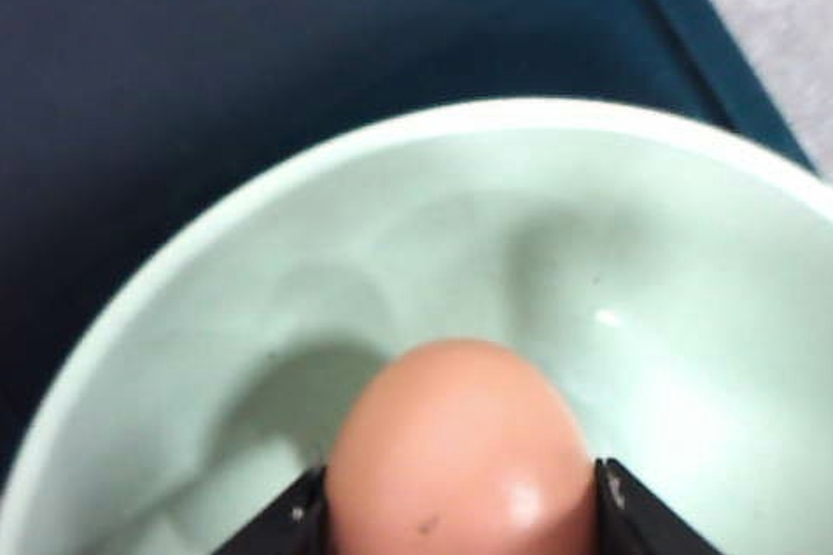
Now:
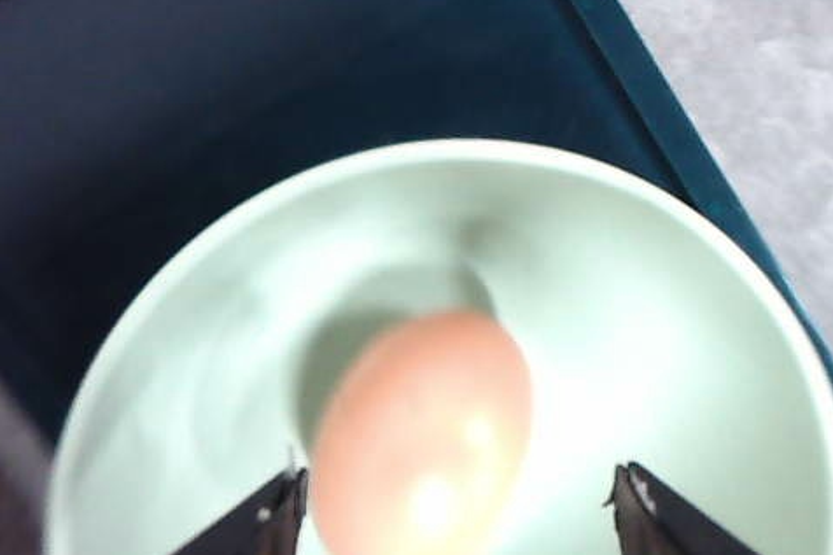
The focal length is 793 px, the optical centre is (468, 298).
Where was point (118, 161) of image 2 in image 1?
[100, 153]
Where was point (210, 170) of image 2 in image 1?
[212, 164]
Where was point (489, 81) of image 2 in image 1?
[540, 61]
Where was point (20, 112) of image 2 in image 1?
out of view
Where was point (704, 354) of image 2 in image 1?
[827, 378]
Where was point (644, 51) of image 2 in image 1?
[722, 27]
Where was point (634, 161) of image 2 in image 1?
hidden
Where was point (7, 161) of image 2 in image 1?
out of view
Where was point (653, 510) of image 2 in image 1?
on the gripper
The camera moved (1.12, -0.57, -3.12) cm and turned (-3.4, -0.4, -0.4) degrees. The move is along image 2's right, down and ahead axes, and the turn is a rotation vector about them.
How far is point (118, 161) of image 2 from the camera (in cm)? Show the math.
Match in image 1: (100, 153)
Lens distortion: small
Corrected for the turn = (100, 153) rotated by (3.4, 0.4, 0.4) degrees = (103, 102)
Parallax in y = 102 - 161 = -59 px
Pixels from centre = 102 - 298 = -196 px
Depth = (focal length * move down - pixels from centre * move ahead) / parallax = (793 * (-0.57) - (-196) * (-3.12)) / (-59) = (-452.01 - 611.52) / (-59) = -1063.53 / (-59) = 18.0 cm
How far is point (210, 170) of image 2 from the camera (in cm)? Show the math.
Match in image 1: (212, 164)
Lens distortion: small
Corrected for the turn = (212, 164) rotated by (3.4, 0.4, 0.4) degrees = (216, 114)
Parallax in y = 114 - 170 = -56 px
Pixels from centre = 114 - 298 = -184 px
Depth = (focal length * move down - pixels from centre * move ahead) / parallax = (793 * (-0.57) - (-184) * (-3.12)) / (-56) = (-452.01 - 574.08) / (-56) = -1026.09 / (-56) = 18.3 cm
